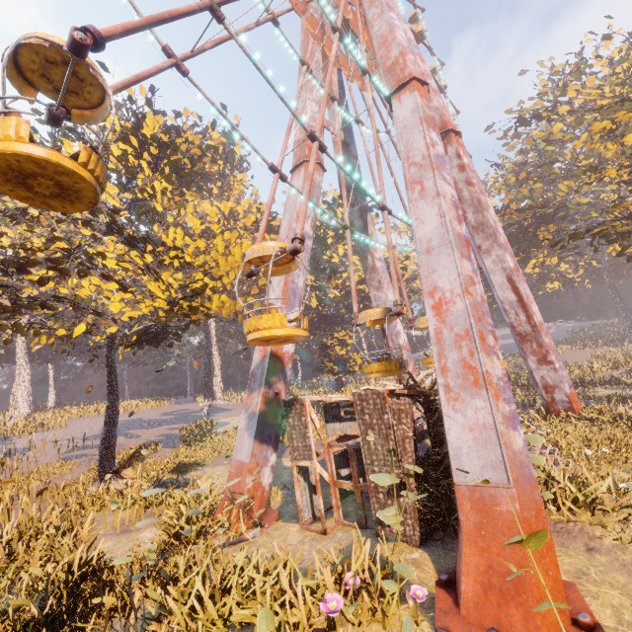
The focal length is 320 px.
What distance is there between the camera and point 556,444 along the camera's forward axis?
1313 centimetres

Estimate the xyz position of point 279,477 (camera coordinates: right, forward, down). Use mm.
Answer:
(-1687, 14789, 7556)

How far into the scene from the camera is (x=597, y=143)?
18.2 m

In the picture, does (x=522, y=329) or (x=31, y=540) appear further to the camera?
(x=522, y=329)

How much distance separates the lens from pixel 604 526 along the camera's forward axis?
23.9ft

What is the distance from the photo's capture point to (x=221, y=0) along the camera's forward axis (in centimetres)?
852

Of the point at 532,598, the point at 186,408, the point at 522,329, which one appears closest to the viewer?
the point at 532,598

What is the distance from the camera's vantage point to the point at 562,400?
1645 centimetres

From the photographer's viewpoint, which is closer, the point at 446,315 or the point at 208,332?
the point at 446,315

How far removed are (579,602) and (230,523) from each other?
27.9 feet

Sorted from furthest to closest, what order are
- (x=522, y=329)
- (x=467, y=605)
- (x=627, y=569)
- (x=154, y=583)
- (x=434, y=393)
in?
(x=522, y=329)
(x=434, y=393)
(x=154, y=583)
(x=627, y=569)
(x=467, y=605)

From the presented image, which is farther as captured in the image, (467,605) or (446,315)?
(446,315)

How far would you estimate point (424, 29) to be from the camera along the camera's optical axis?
100ft

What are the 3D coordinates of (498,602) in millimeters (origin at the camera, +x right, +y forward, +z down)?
(3052, 5293, 4805)

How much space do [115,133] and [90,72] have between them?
1370 centimetres

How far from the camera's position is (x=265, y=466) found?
11234 millimetres

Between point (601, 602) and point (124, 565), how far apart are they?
1135cm

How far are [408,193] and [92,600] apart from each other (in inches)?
533

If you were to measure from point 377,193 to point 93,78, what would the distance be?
14.7 m

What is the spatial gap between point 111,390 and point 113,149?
1191 centimetres

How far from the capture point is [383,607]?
18.4 ft

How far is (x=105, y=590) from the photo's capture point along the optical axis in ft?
25.0

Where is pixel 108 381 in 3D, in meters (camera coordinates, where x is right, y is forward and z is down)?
(-10.82, 16.45, 3.42)
